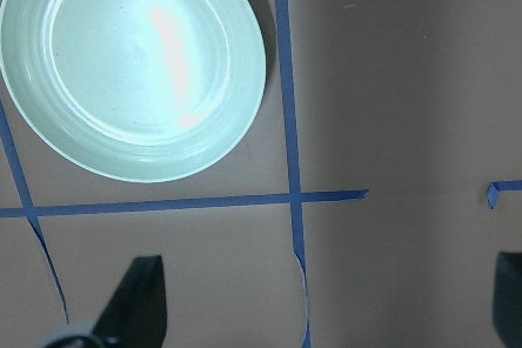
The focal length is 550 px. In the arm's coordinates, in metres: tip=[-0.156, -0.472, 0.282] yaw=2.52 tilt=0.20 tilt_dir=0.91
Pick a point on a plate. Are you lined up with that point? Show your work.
Plate: pixel (132, 46)
Going straight down, the gripper lands at: (314, 36)
Gap right in the picture ~ -0.138 m
Gap up in the picture ~ -0.004 m
Picture right, in the arm's axes = (cos(yaw), sin(yaw)) = (cos(2.52), sin(2.52)) = (-0.813, 0.582)
Picture up, in the arm's axes = (-sin(yaw), cos(yaw)) = (-0.582, -0.813)
Move = gap right * picture right + gap up * picture up = -0.138 * (-0.813, 0.582) + (-0.004) * (-0.582, -0.813) = (0.115, -0.077) m
New position = tip + move = (-0.156, -0.472) + (0.115, -0.077) = (-0.041, -0.549) m
Length of the move = sqrt(0.115**2 + (-0.077)**2) = 0.138 m
Lined up (within 0.02 m)? 0.138 >= 0.02, so no
